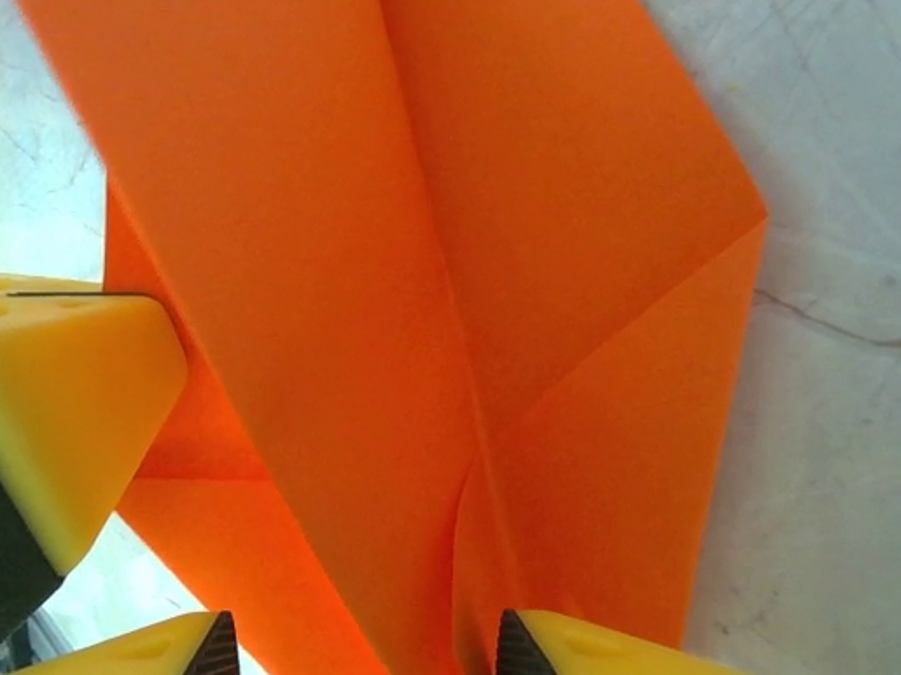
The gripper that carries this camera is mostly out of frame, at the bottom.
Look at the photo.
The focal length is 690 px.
gripper-frame offset to the orange sheet seen at (436, 208):
1.0 cm to the right, 5.1 cm up and 3.7 cm forward
